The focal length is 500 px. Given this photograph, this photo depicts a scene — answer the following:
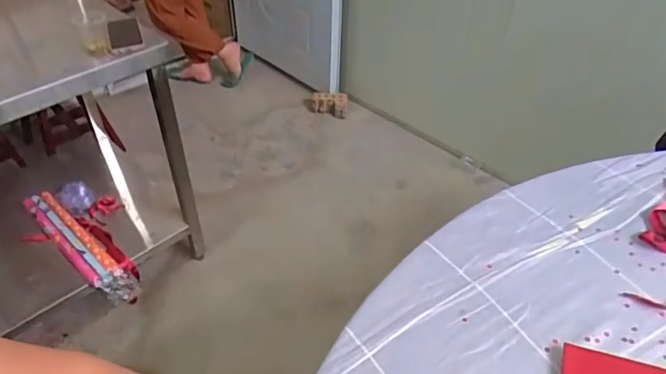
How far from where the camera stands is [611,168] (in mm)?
812

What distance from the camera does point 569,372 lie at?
520 millimetres

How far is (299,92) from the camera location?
2910mm

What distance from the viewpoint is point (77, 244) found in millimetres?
1589

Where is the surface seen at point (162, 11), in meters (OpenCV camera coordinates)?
(-0.832, -0.849, 2.454)

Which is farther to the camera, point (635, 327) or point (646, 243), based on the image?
point (646, 243)

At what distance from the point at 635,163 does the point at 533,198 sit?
0.220m

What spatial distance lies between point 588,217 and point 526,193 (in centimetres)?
9.0

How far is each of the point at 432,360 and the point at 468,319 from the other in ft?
0.248

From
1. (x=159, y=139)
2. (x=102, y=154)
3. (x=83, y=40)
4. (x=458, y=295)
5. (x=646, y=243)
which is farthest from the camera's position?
(x=159, y=139)

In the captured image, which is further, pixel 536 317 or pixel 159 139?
pixel 159 139

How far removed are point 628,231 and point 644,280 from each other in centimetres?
8.6

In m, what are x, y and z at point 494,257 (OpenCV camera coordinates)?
(0.211, 0.093, 0.655)

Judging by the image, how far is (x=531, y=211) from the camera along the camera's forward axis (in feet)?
2.375

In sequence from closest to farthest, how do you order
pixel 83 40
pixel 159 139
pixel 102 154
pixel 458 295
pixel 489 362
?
pixel 489 362 < pixel 458 295 < pixel 83 40 < pixel 102 154 < pixel 159 139

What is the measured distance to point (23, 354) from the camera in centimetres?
28.4

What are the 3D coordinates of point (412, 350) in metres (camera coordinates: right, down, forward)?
(0.086, 0.180, 0.541)

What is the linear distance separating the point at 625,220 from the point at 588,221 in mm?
55

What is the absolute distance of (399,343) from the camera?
0.548 metres

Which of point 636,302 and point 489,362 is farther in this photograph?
point 636,302

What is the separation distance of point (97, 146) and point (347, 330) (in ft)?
6.264

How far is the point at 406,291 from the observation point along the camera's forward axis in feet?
1.986

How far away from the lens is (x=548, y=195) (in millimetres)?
762
